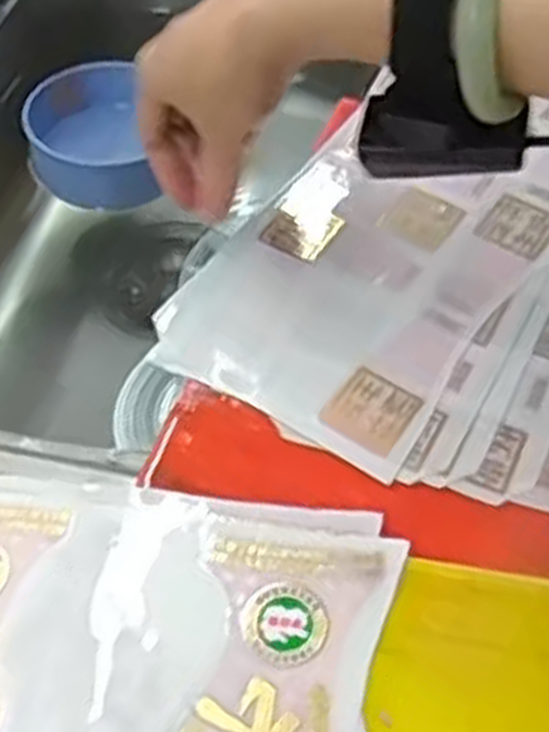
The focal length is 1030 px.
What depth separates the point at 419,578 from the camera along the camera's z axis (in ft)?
1.402

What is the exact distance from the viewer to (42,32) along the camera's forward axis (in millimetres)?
788

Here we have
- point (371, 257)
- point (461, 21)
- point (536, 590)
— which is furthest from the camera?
point (371, 257)

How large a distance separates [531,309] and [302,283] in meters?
0.114

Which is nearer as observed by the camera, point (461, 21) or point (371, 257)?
point (461, 21)

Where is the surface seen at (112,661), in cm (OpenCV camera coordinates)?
(-6.6, 12.0, 41.6)

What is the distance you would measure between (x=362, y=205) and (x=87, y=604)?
257 mm

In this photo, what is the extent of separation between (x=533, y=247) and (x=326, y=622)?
9.21 inches

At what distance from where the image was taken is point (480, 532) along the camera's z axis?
443 mm

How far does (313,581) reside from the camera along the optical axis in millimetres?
430

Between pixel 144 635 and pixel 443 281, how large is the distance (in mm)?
233

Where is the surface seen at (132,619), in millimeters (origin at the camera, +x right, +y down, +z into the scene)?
(-59, 105, 425)

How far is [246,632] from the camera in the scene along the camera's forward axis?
0.421 m

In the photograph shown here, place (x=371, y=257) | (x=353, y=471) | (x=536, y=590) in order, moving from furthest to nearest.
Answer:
(x=371, y=257) > (x=353, y=471) > (x=536, y=590)

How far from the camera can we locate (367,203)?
0.555 meters

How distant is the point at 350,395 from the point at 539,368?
0.090 m

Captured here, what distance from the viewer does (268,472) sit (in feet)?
1.529

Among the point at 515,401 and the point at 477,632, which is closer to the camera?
the point at 477,632

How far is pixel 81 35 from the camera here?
794 mm

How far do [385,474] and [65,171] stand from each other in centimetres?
31.1

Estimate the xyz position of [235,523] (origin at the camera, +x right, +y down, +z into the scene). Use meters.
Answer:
(-0.017, 0.069, 0.449)

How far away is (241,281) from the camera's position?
53.2cm
